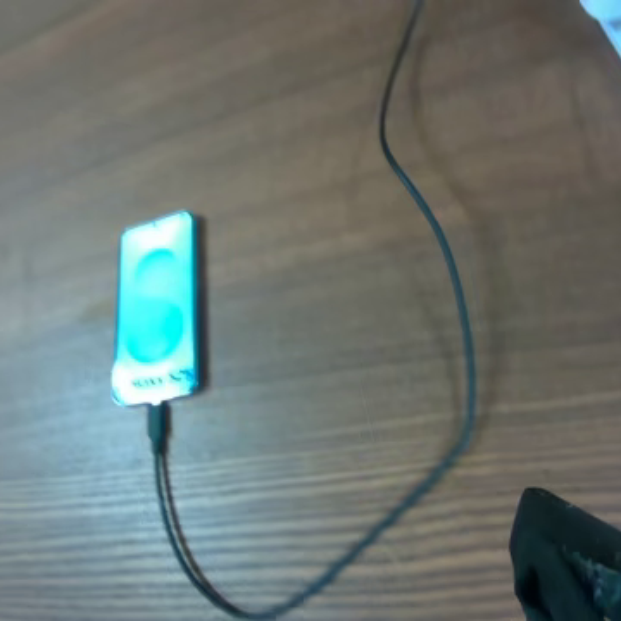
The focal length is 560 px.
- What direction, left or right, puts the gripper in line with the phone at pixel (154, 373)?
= left
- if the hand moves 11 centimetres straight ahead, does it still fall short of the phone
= Yep
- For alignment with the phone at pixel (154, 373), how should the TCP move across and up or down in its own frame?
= Left by 6.5 centimetres, down by 13.5 centimetres
